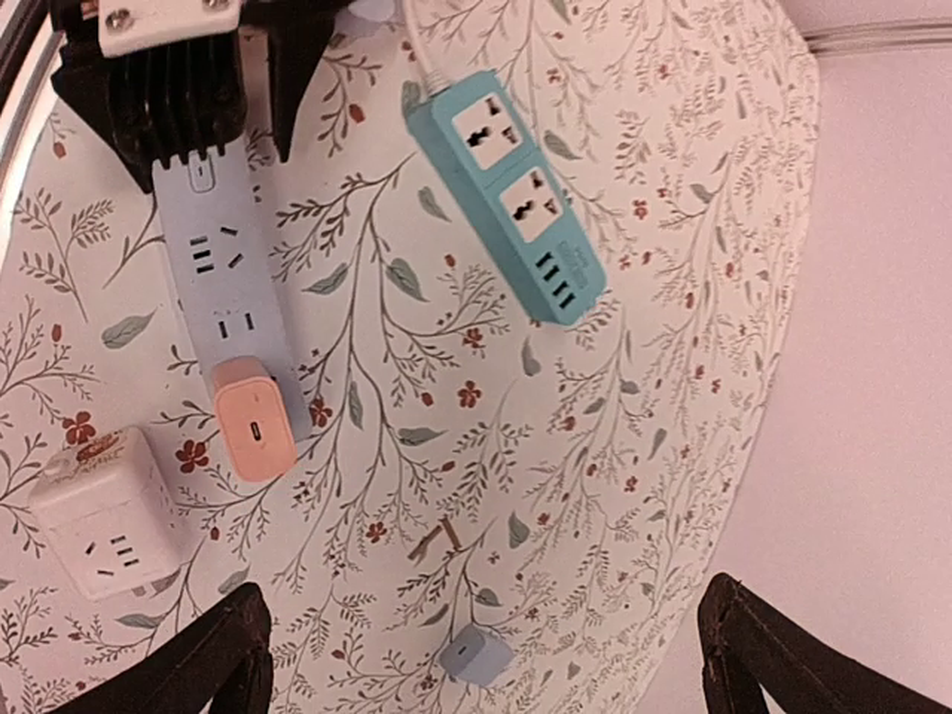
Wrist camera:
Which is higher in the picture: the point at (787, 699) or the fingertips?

the fingertips

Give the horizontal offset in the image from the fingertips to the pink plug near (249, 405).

89 millimetres to the left

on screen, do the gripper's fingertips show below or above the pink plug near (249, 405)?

below

